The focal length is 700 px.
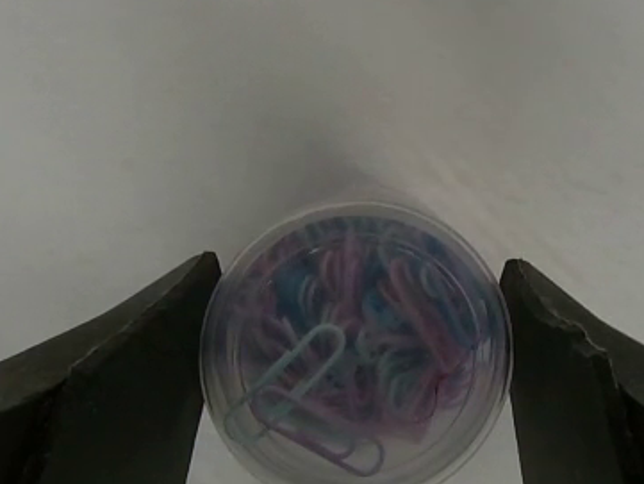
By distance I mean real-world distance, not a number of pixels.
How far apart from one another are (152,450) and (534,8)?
16.4 centimetres

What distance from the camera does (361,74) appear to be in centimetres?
20.6

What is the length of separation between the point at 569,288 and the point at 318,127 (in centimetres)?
9.0

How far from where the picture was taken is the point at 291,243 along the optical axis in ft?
0.453

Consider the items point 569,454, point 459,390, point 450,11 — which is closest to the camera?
point 569,454

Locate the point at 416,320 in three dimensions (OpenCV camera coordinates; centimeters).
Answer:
(1.9, 1.5, 13.8)

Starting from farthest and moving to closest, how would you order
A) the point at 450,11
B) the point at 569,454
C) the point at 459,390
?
the point at 450,11 → the point at 459,390 → the point at 569,454

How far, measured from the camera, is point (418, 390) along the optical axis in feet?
0.457

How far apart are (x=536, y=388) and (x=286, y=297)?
0.050m

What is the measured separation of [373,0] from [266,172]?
0.060m

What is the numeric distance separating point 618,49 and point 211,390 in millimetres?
154

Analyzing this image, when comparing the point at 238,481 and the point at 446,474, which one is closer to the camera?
the point at 446,474

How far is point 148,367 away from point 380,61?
0.129 m

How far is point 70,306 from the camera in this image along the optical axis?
8.46 inches

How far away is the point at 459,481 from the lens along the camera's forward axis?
213mm

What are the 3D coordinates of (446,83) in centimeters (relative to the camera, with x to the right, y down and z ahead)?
(3.8, -4.8, 20.5)

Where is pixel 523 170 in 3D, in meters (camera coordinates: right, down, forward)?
(0.061, -0.022, 0.206)

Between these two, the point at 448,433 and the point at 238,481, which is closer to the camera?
the point at 448,433

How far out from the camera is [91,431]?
0.291 ft

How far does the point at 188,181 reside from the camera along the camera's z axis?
211mm

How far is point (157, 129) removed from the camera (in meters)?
0.210

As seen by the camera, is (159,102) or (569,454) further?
(159,102)

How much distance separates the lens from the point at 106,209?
0.213 meters
